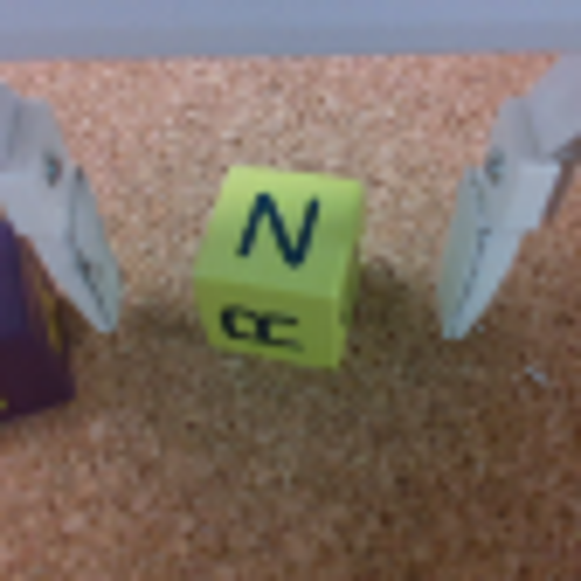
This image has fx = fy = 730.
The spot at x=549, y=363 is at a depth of 18 centimeters.
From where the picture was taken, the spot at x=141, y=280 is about 21 centimeters away.
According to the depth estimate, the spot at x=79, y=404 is 18 centimeters from the camera.
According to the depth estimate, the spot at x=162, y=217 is 22 centimeters from the camera.
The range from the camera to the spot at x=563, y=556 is 16 centimeters.
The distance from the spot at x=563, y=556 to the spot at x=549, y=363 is 5 centimeters.
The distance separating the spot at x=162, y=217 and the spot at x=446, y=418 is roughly 10 centimeters.
